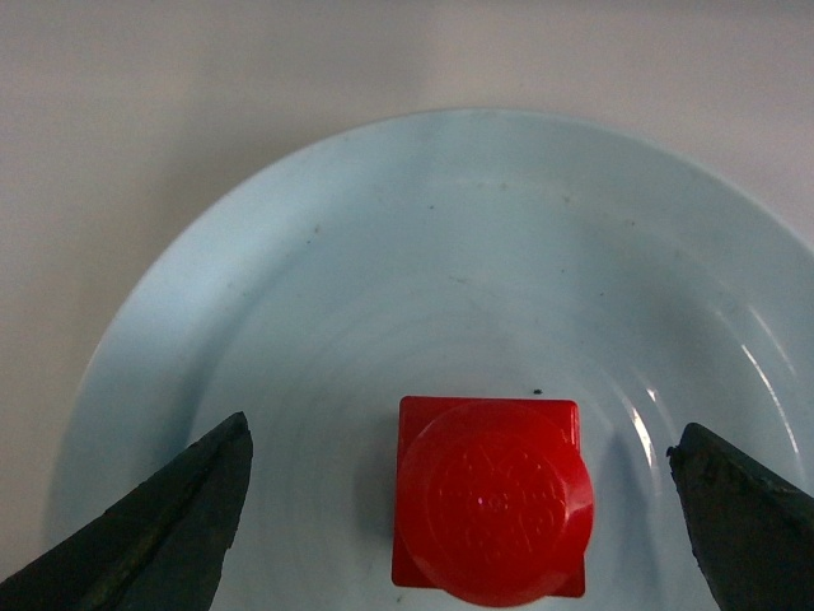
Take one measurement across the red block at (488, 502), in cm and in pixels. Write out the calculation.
Actual size ≈ 3.0 cm
Edges: (396, 500), (593, 505)
Size in pixels = √((593 - 396)² + (505 - 500)²) = 197 px
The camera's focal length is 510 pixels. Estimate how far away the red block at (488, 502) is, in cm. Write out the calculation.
Distance = focal length × actual size / size in pixels = 510 × 3.0 / 197 = 7.8 cm
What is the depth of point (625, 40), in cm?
16.0
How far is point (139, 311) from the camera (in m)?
0.12
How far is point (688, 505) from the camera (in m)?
0.09
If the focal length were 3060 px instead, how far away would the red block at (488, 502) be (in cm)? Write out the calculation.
Distance = focal length × actual size / size in pixels = 3060 × 3.0 / 197 = 46.6 cm
